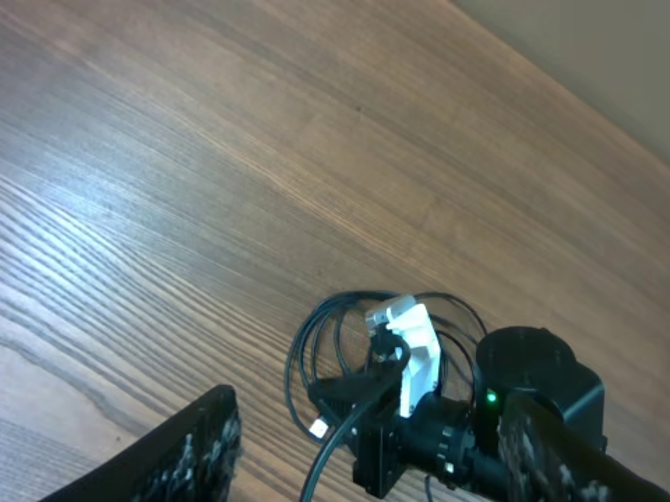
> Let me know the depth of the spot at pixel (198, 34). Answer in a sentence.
The depth is 48.6 centimetres.
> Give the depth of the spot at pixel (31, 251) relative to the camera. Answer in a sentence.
Its depth is about 38.6 centimetres.
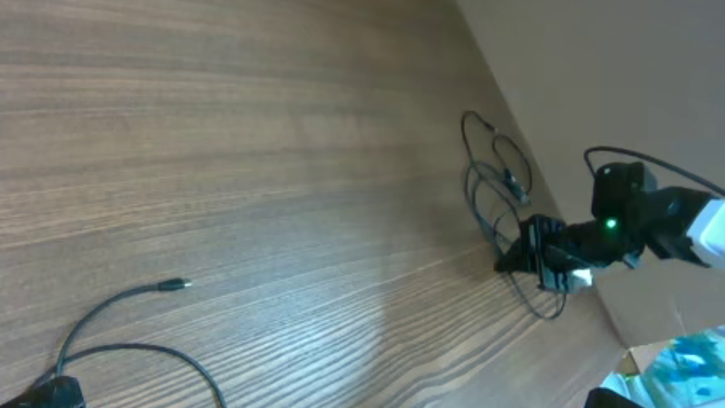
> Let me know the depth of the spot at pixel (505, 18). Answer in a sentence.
The depth is 104.5 centimetres.
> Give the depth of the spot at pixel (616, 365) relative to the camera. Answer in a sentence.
Its depth is about 91.6 centimetres.
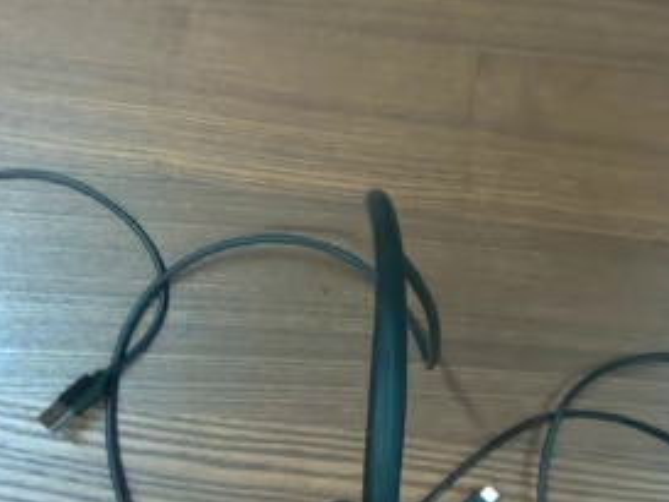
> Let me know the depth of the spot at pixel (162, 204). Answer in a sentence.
The depth is 41.1 centimetres.
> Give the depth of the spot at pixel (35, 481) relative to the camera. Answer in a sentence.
Its depth is about 36.6 centimetres.
